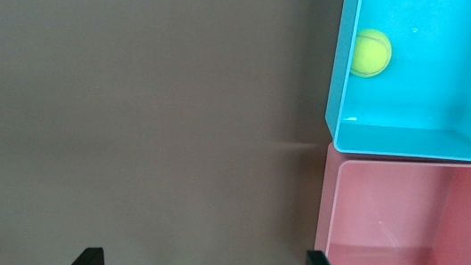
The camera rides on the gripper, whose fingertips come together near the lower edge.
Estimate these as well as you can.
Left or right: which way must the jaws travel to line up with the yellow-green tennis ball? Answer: Right.
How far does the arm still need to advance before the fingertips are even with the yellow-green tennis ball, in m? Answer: 0.335 meters.
